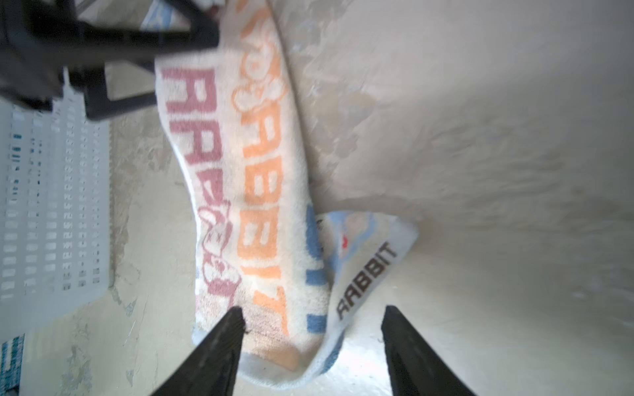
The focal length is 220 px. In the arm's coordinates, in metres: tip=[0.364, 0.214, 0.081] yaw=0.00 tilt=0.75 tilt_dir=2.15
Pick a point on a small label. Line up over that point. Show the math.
Small label: at (366, 274)
Going straight down, the gripper lands at: (345, 294)
Offset right in the image ≈ 0.013 m
Offset up in the image ≈ 0.012 m
Image right, in the arm's axes = (cos(yaw), sin(yaw)) = (cos(0.00), sin(0.00)) = (1.000, 0.000)
Image up, in the arm's axes = (-sin(yaw), cos(yaw)) = (0.000, 1.000)
Move = offset right * image right + offset up * image up = 0.013 * (1.000, 0.000) + 0.012 * (0.000, 1.000) = (0.013, 0.012) m
New position = tip + move = (0.364, 0.214) + (0.013, 0.012) = (0.377, 0.226) m
Distance to move = sqrt(0.013^2 + 0.012^2) = 0.018 m
Already lined up (within 0.02 m)? 0.018 < 0.02, so yes
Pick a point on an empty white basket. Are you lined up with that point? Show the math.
Empty white basket: at (51, 206)
Going straight down, the gripper lands at: (345, 294)
Offset right in the image ≈ -0.318 m
Offset up in the image ≈ 0.062 m
Image right, in the arm's axes = (cos(yaw), sin(yaw)) = (cos(0.00), sin(0.00)) = (1.000, 0.000)
Image up, in the arm's axes = (-sin(yaw), cos(yaw)) = (0.000, 1.000)
Move = offset right * image right + offset up * image up = -0.318 * (1.000, 0.000) + 0.062 * (0.000, 1.000) = (-0.318, 0.062) m
New position = tip + move = (0.364, 0.214) + (-0.318, 0.062) = (0.046, 0.276) m
Distance to move = sqrt((-0.318)^2 + 0.062^2) = 0.324 m
Lined up (within 0.02 m)? 0.324 >= 0.02, so no
